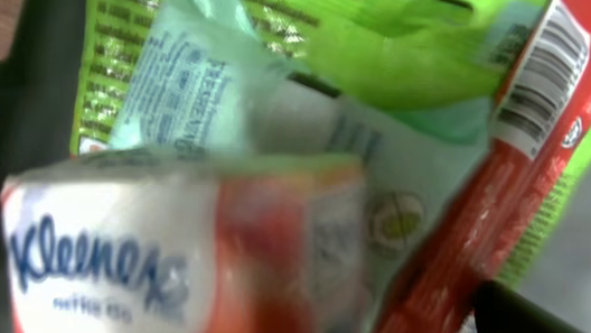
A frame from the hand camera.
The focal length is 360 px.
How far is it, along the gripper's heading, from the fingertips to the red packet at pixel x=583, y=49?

roughly 0.021 m

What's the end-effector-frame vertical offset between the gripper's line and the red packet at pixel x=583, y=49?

up: 0.060 m

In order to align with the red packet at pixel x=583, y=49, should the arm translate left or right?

right

